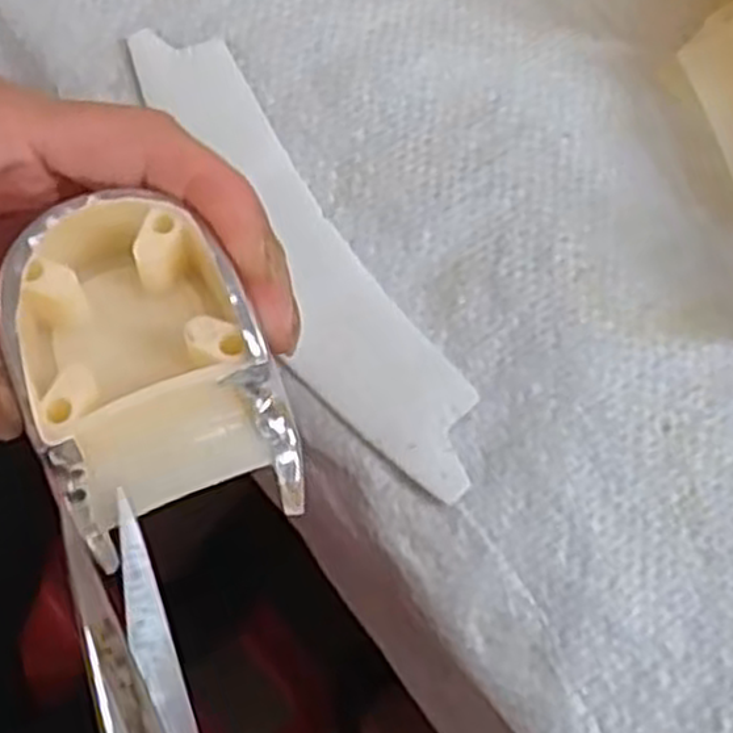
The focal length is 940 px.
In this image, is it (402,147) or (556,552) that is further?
(402,147)

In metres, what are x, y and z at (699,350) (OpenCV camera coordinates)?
(0.086, -0.005, 0.256)

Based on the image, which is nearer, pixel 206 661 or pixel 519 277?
pixel 519 277

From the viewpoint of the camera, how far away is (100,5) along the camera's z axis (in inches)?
10.84

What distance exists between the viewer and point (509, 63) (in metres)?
0.277

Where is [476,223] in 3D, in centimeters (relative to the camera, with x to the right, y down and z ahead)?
(3.0, -4.0, 26.4)

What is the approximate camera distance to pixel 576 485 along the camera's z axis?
0.247 meters

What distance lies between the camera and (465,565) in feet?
0.799

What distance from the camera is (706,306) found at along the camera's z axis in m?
0.260

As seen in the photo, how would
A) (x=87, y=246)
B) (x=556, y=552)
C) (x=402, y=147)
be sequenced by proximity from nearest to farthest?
(x=87, y=246)
(x=556, y=552)
(x=402, y=147)

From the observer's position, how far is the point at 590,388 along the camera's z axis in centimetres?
25.2

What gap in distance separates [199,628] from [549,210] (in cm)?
58.1

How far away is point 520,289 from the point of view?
26.0cm

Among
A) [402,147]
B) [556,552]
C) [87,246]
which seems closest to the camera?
[87,246]

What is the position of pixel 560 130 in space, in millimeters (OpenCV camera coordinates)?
(56, -68, 273)

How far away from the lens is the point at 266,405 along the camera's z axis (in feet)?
0.586

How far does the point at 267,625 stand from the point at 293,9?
0.581 metres

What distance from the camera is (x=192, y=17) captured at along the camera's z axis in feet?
0.902

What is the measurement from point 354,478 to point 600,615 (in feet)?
0.220

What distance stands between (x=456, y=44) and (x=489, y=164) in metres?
0.041

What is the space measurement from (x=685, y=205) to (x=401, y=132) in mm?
81

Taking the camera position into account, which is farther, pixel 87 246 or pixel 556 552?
pixel 556 552

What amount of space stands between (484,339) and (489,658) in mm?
79
